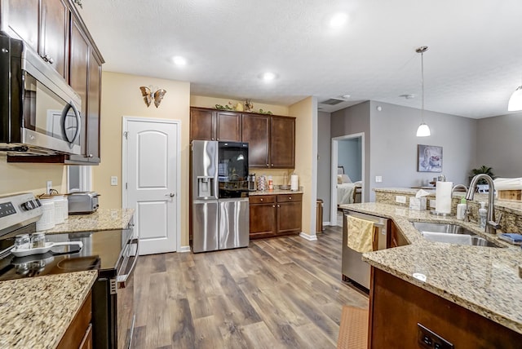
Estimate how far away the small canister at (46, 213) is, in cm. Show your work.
Edge pixels: (45, 198), (45, 230)
Real span ≈ 22.4 cm
Span in pixels = 230 − 198 = 32 px
Focal length ≈ 240 px
Depth = focal length × real span ÷ span in pixels = 240 × 22.4 ÷ 32 = 168.0 cm
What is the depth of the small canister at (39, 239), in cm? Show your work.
Edge pixels: (38, 231), (38, 247)
Real span ≈ 8.7 cm
Span in pixels = 247 − 231 = 16 px
Depth = focal length × real span ÷ span in pixels = 240 × 8.7 ÷ 16 = 130.5 cm
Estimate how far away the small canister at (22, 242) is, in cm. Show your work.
Edge pixels: (14, 241), (30, 241)
Real span ≈ 8.1 cm
Span in pixels = 30 − 14 = 16 px
Depth = focal length × real span ÷ span in pixels = 240 × 8.1 ÷ 16 = 121.5 cm
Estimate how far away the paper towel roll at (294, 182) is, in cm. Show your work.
Edge pixels: (294, 173), (294, 191)
Real span ≈ 35.9 cm
Span in pixels = 191 − 173 = 18 px
Depth = focal length × real span ÷ span in pixels = 240 × 35.9 ÷ 18 = 478.7 cm
